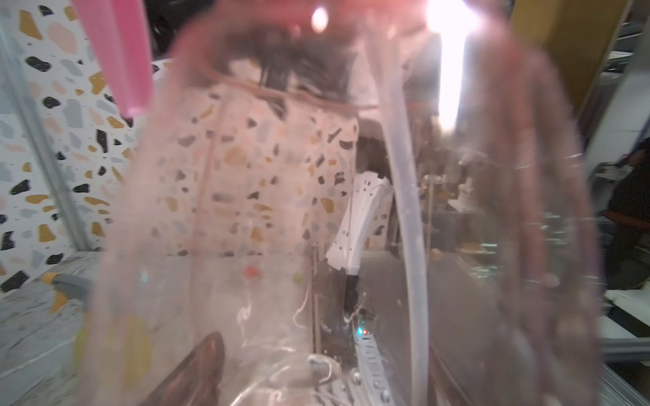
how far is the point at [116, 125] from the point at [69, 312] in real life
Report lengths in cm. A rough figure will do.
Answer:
45cm
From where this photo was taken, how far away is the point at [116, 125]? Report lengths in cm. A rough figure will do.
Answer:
62cm
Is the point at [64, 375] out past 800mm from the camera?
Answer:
no
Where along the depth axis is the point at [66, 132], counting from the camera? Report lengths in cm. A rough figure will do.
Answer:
61cm
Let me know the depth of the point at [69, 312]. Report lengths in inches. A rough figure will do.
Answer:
20in
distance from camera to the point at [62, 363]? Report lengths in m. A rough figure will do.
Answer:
0.41m
